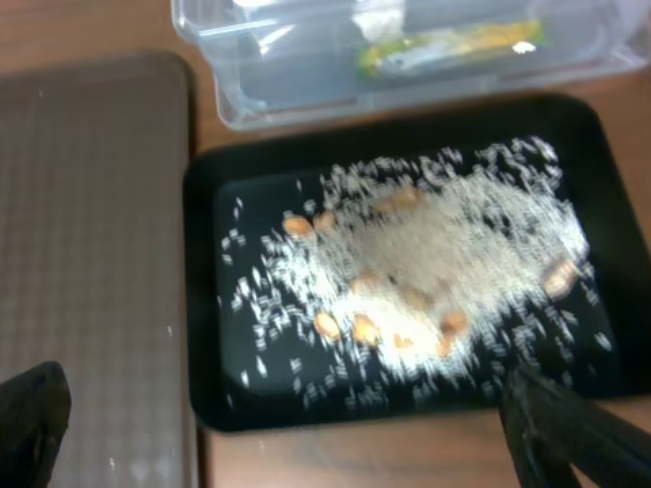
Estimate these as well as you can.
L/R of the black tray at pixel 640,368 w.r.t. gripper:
right
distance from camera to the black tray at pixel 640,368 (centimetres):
25
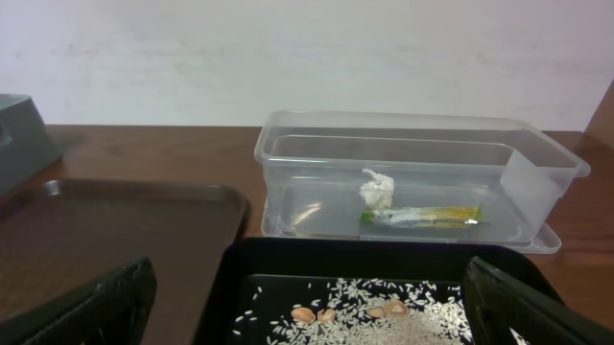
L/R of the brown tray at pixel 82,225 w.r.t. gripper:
left
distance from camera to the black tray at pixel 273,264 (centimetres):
30
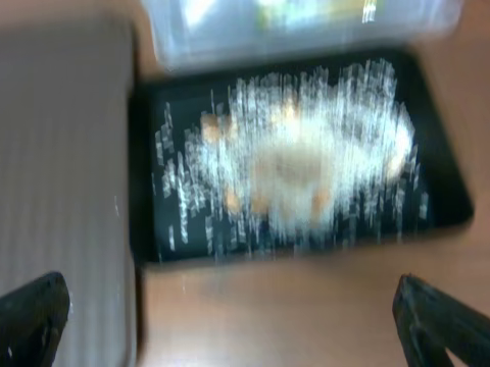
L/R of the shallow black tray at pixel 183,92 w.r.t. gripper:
left
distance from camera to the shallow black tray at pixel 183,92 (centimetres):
35
